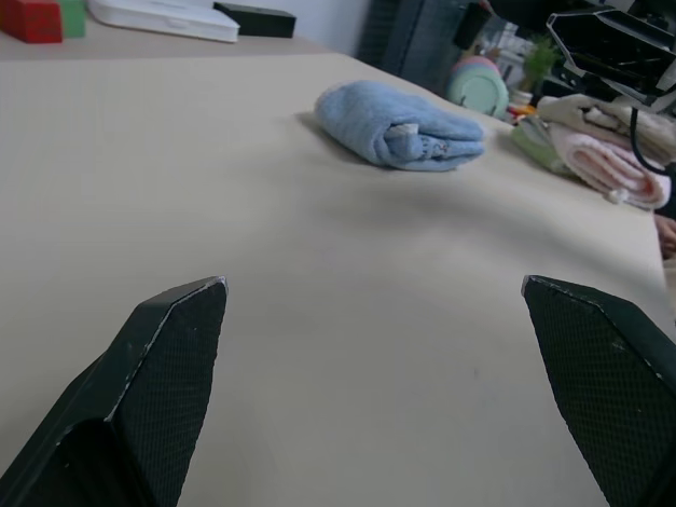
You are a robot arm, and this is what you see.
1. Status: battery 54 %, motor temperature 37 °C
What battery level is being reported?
The battery level is reported as 54 %.
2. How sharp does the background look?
Somewhat soft and blurry.
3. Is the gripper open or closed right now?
The gripper is open, with a wide gap between its two fingers.
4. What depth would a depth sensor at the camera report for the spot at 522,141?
24.4 inches
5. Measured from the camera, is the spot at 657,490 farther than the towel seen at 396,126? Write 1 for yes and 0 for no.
0
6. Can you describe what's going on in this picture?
Two black gripper fingers are held open over a mostly bare, pale tabletop. A blue folded towel lies beyond them, with more folded cloths in pink, green and beige tones near the right edge. Red and green blocks, a white case and a dark box sit at the back left.
